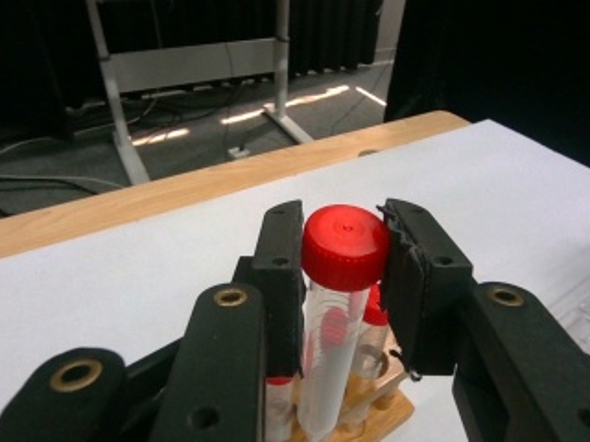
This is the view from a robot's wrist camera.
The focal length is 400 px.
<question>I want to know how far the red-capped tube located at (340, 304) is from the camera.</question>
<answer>0.095 meters</answer>
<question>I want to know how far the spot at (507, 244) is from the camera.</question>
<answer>0.438 meters</answer>
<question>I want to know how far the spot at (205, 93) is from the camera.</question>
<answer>2.228 meters</answer>
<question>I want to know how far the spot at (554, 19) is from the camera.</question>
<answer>1.070 meters</answer>
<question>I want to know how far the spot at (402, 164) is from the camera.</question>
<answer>0.558 meters</answer>
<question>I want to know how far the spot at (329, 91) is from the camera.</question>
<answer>2.349 meters</answer>
